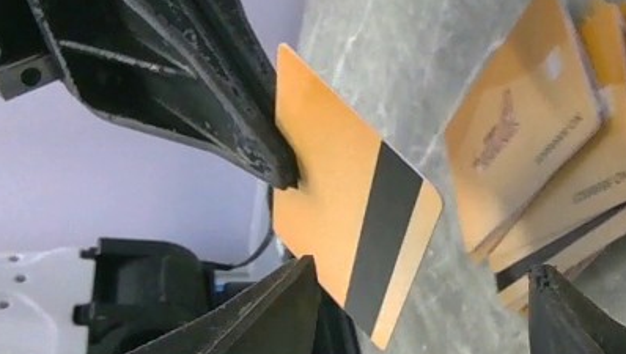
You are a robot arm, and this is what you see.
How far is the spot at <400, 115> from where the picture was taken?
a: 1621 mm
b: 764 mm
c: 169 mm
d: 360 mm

d

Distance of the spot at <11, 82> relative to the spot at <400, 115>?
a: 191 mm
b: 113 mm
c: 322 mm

a

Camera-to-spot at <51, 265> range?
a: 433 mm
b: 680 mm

a

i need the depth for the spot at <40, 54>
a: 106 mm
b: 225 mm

b

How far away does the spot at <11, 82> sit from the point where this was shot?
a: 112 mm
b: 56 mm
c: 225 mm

c

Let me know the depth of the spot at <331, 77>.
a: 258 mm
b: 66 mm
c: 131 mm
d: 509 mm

d

